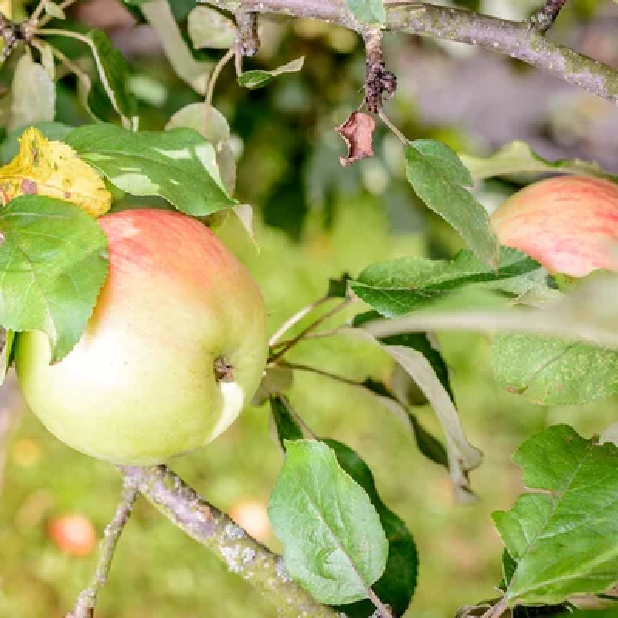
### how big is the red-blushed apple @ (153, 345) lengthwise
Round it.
0.07 m

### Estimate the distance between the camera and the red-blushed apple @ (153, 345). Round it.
0.41 m

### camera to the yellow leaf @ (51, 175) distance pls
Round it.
0.43 m

